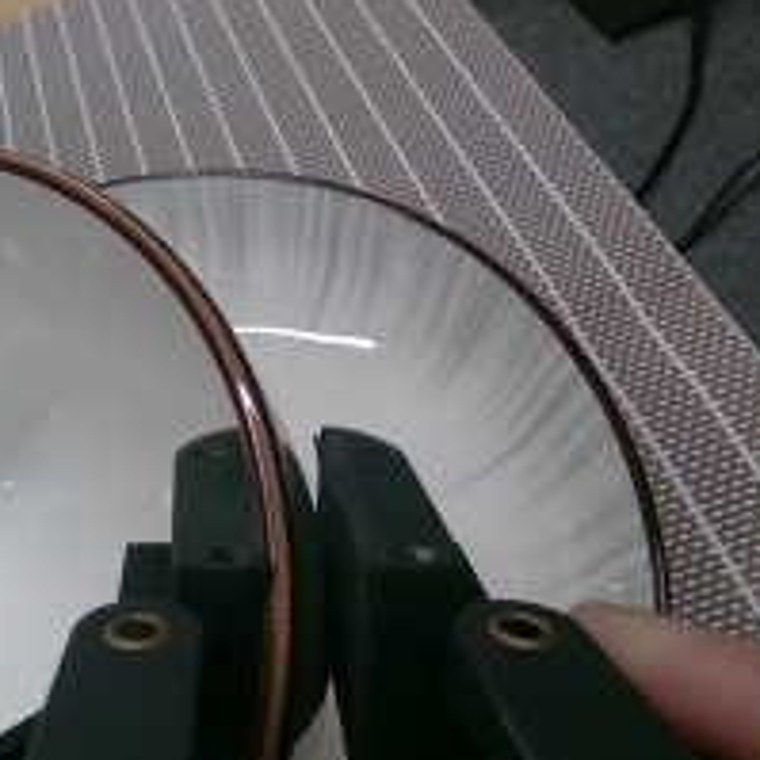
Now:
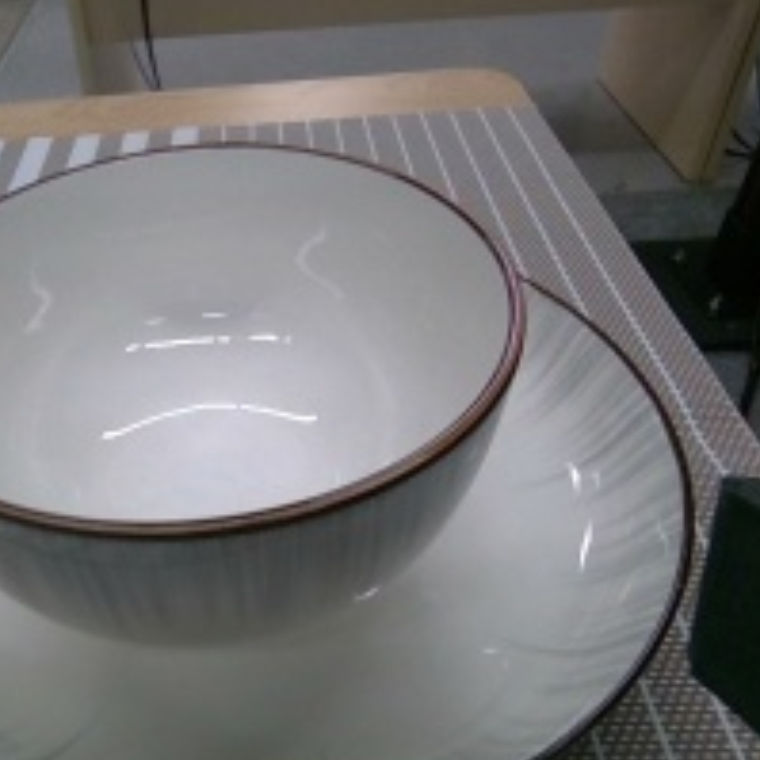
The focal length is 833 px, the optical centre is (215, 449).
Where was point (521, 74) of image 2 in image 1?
out of view
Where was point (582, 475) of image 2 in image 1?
[509, 466]
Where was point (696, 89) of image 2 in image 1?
out of view
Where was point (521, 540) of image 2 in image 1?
hidden
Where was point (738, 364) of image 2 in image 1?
[679, 34]
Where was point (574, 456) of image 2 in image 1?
[494, 439]
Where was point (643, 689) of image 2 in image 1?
hidden
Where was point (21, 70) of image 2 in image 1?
out of view
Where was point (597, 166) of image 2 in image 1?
out of view
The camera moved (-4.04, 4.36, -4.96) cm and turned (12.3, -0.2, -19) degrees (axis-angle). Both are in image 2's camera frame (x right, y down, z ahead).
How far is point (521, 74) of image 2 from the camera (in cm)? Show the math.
Same point in image 1: out of view, so can't triangulate
Depth ≈ 203.9 cm
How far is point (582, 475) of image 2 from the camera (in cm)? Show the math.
Same point in image 1: (509, 466)
Lens distortion: small
Corrected for the turn = (509, 466) rotated by (-12.3, 0.2, 19) degrees = (472, 746)
Shift in y = 746 − 475 = 271 px
Pixels from centre = 746 − 449 = 297 px
Depth = (focal length × move down − pixels from centre × move ahead) / shift = (833 × 4.36 − 297 × (-4.96)) / 271 = (3631.88 − (-1473.12)) / 271 = 5105 / 271 = 18.8 cm
